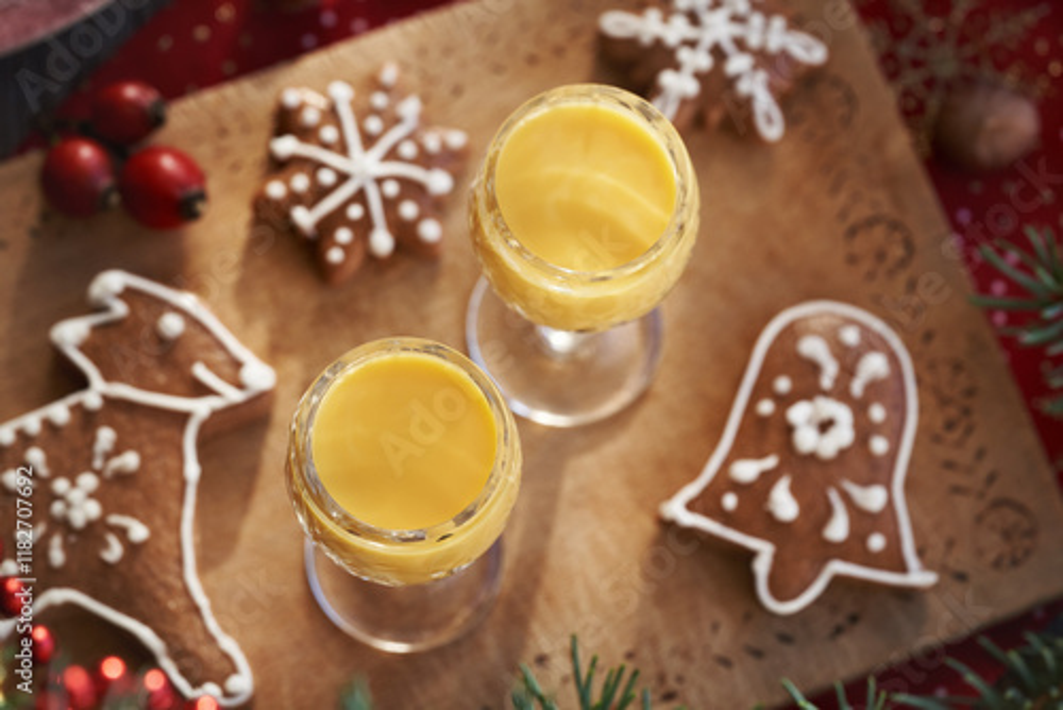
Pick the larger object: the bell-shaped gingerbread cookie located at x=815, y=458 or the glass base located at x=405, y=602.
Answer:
bell-shaped gingerbread cookie
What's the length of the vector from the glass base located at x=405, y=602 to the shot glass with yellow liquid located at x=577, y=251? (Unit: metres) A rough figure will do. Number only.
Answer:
0.11
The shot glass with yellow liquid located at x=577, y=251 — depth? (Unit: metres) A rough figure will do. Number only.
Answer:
0.44
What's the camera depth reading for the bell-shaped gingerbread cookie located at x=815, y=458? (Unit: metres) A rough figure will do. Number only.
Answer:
0.47
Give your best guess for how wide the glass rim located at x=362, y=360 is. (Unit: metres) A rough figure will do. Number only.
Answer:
0.05
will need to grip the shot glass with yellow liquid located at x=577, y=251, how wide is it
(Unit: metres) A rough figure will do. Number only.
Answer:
0.05
